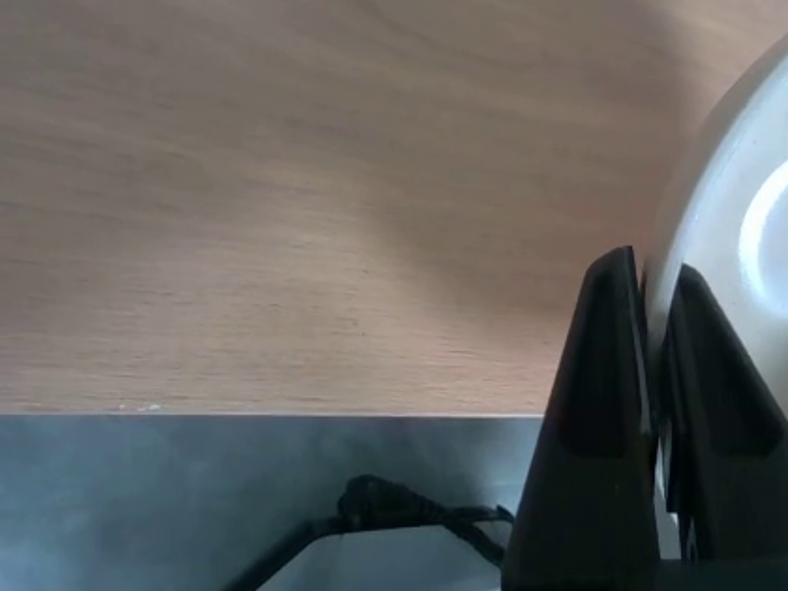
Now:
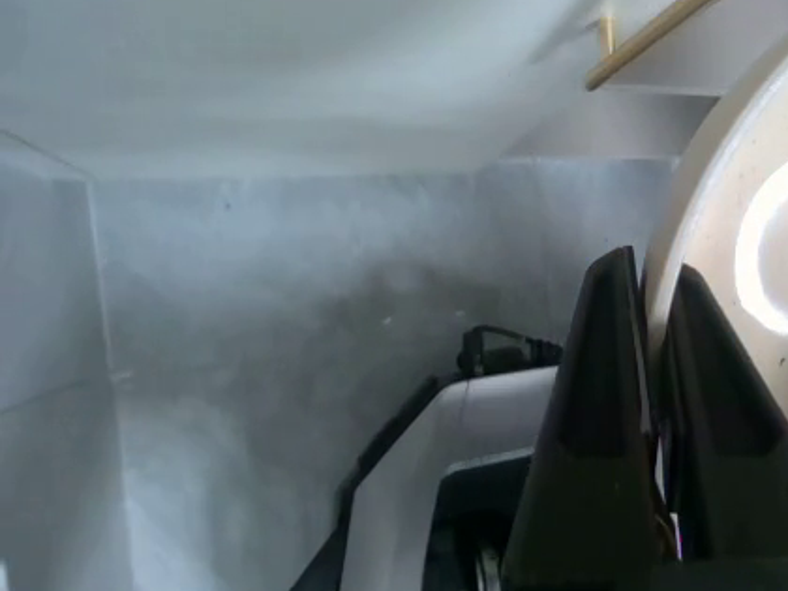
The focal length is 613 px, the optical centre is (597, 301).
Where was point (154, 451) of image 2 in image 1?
out of view
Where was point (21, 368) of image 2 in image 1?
out of view
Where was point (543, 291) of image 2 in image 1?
[438, 451]
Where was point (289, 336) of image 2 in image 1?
[158, 480]
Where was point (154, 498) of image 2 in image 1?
out of view
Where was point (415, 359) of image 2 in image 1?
[291, 511]
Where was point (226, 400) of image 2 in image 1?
[67, 545]
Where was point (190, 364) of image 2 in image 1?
[35, 504]
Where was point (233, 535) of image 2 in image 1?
out of view
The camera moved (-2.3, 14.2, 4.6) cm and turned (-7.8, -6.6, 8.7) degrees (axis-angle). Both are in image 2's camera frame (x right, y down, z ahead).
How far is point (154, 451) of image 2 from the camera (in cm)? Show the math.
Match in image 1: out of view, so can't triangulate
Depth by eye ≈ 73.7 cm
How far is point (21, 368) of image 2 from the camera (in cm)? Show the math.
Match in image 1: out of view, so can't triangulate
Depth by eye ≈ 51.1 cm
